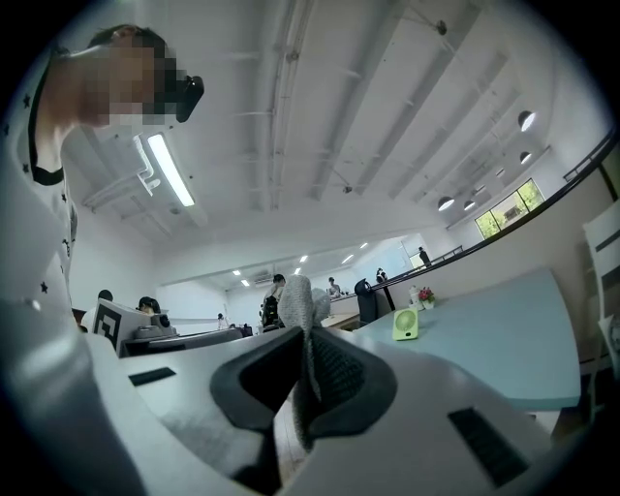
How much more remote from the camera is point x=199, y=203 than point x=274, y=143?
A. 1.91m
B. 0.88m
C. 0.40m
C
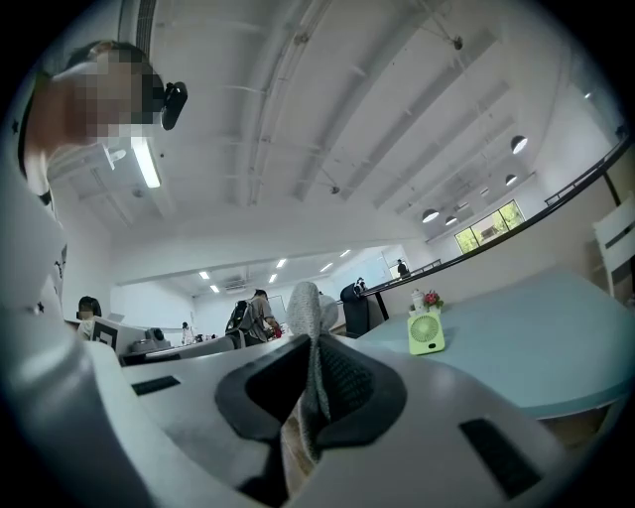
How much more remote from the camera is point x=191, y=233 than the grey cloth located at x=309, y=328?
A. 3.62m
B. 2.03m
B
